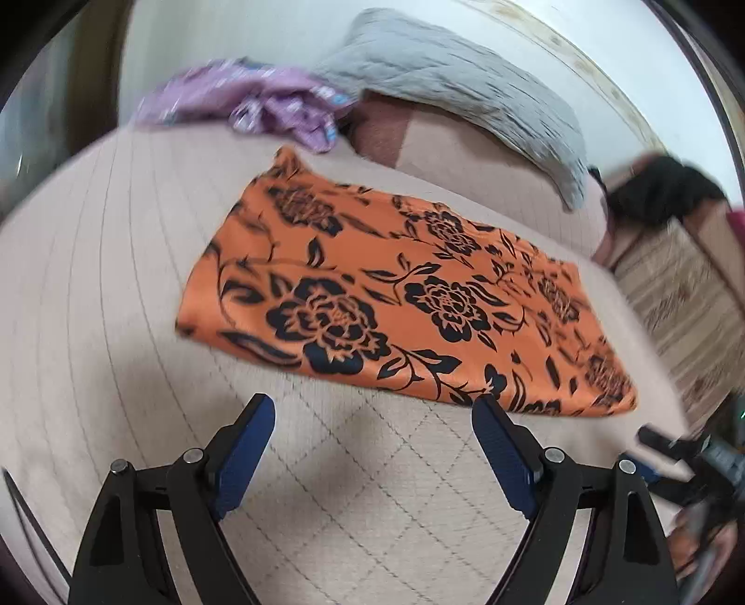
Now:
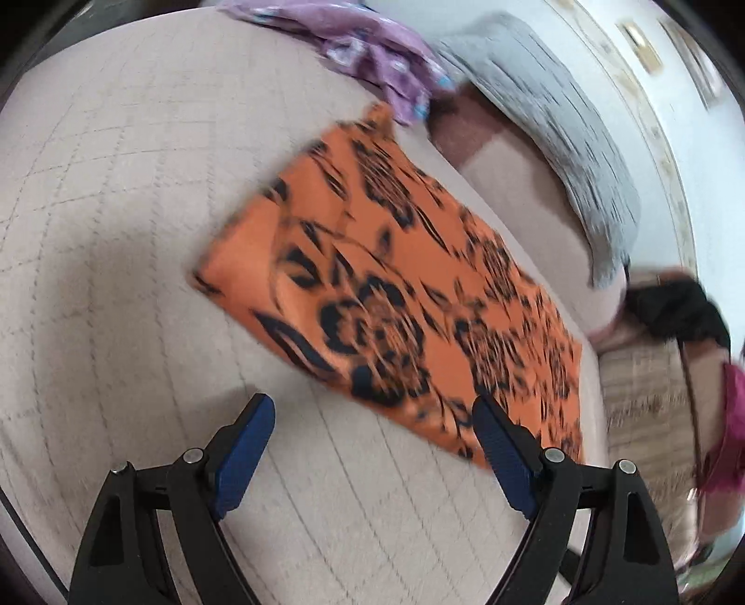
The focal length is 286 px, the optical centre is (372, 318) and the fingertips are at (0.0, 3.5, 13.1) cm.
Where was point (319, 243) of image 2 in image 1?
[253, 272]
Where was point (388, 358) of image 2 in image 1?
[338, 335]
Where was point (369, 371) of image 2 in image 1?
[322, 350]
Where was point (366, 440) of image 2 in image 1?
[351, 410]
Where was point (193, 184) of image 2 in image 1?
[163, 271]
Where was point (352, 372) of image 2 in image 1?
[307, 354]
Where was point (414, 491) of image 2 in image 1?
[420, 447]
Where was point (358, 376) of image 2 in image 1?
[314, 355]
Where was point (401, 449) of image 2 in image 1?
[390, 412]
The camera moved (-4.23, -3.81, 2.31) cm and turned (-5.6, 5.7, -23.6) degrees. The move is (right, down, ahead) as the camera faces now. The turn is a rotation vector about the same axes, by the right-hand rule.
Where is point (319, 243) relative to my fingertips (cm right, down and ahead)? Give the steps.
Match in image 1: (253, 272)
Lens distortion: small
With the camera's turn undone = (253, 272) rotated by (5.6, -5.7, 23.6) degrees = (252, 187)
Parallax in x = 252 - 319 = -67 px
Pixels from centre = 252 - 372 = -120 px
Depth = (focal length * move right - pixels from centre * move ahead) / parallax = (286 * (-4.23) - (-120) * 2.31) / (-67) = (-1209.78 - (-277.2)) / (-67) = -932.58 / (-67) = 13.9 cm
Right of the camera: about -2.7 cm
Down from the camera: about -3.8 cm
Offset = (right, down, depth) - fingertips = (-2.7, -3.8, 13.9) - (0.0, 3.5, 13.1) = (-2.7, -7.3, 0.8) cm
Between the fingers? no
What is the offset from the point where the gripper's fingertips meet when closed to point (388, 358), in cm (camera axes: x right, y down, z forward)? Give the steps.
Match in image 1: (338, 335)
Lens distortion: small
With the camera's turn undone = (338, 335) rotated by (5.6, -5.7, 23.6) degrees = (311, 287)
Parallax in x = 311 - 388 = -77 px
Pixels from centre = 311 - 372 = -61 px
Depth = (focal length * move right - pixels from centre * move ahead) / parallax = (286 * (-4.23) - (-61) * 2.31) / (-77) = (-1209.78 - (-140.91)) / (-77) = -1068.87 / (-77) = 13.9 cm
Right of the camera = (x - centre x) * depth / focal length = (388 - 372) * 13.9 / 286 = 0.8 cm
Down from the camera = (y - centre y) * depth / focal length = (358 - 318) * 13.9 / 286 = 1.9 cm
Offset = (right, down, depth) - fingertips = (0.8, 1.9, 13.9) - (0.0, 3.5, 13.1) = (0.8, -1.6, 0.8) cm
Between the fingers? maybe
